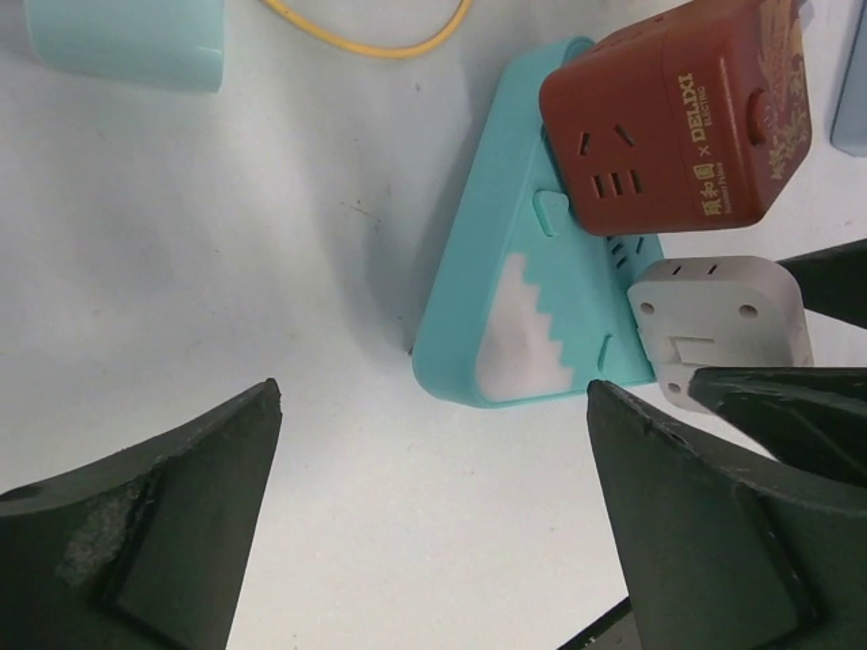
To head to the red cube adapter at column 678, row 109, should the teal triangular plastic power strip at column 488, row 243 move down or up in the image?
[A] down [B] up
B
Which side of the red cube adapter at column 678, row 109 are the gripper jaws on in the image, right or left?
[A] left [B] right
A
Hey, the gripper's getting a bit close to the teal triangular plastic power strip at column 488, row 243 — which way should it scoot sideways to line up?
[A] left [B] right
B
